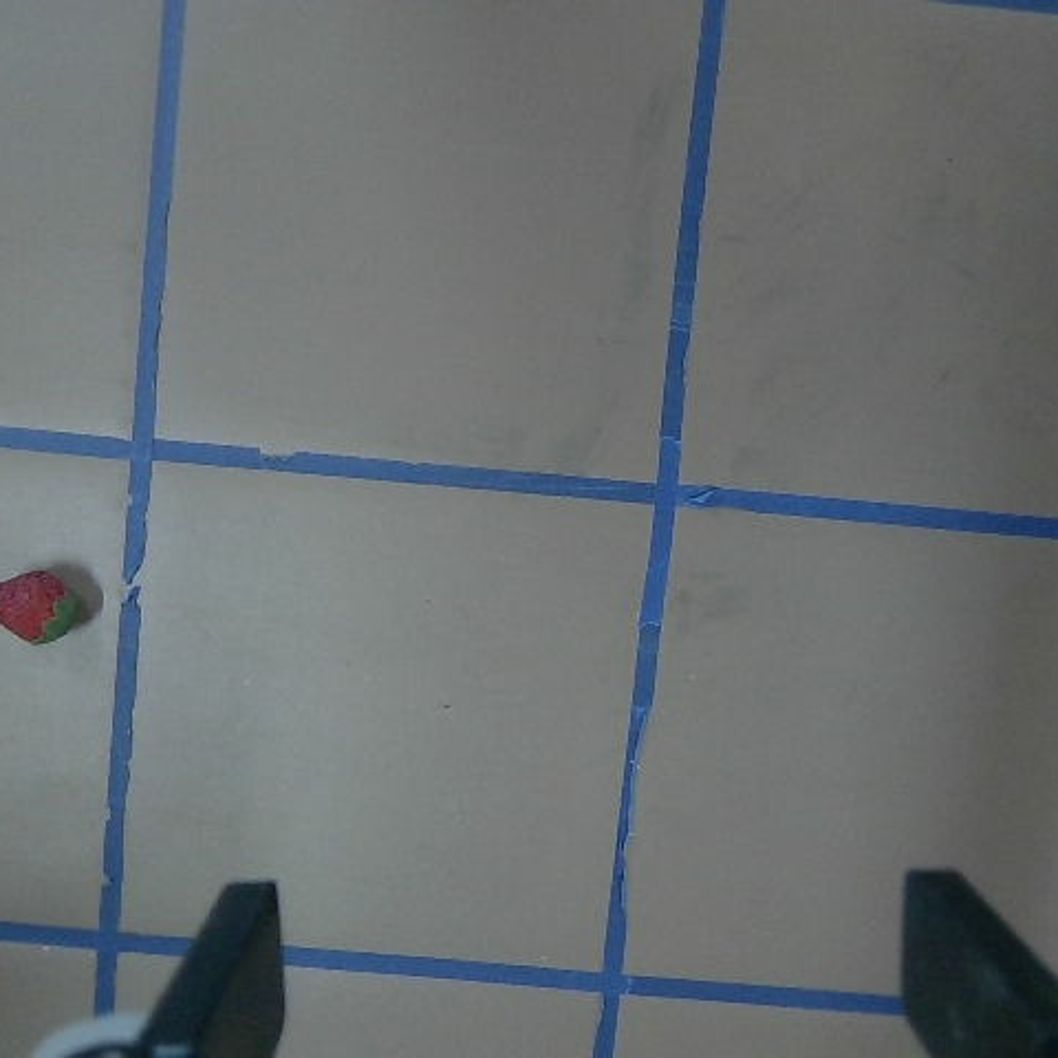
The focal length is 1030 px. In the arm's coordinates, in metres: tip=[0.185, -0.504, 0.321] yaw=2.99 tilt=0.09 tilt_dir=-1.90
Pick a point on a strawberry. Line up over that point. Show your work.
Strawberry: pixel (31, 605)
Where the gripper would land: (531, 646)
Error right in the image ≈ -0.219 m
Error up in the image ≈ 0.027 m
Image right, in the arm's axes = (cos(yaw), sin(yaw)) = (cos(2.99), sin(2.99)) = (-0.989, 0.151)
Image up, in the arm's axes = (-sin(yaw), cos(yaw)) = (-0.151, -0.989)
Move = error right · image right + error up · image up = -0.219 · (-0.989, 0.151) + 0.027 · (-0.151, -0.989) = (0.213, -0.060) m
Target = tip + move = (0.185, -0.504) + (0.213, -0.060) = (0.398, -0.564) m
Distance to move = √(0.213² + (-0.060)²) = 0.221 m
Lined up before the move (within 0.02 m)? 0.221 ≥ 0.02, so no
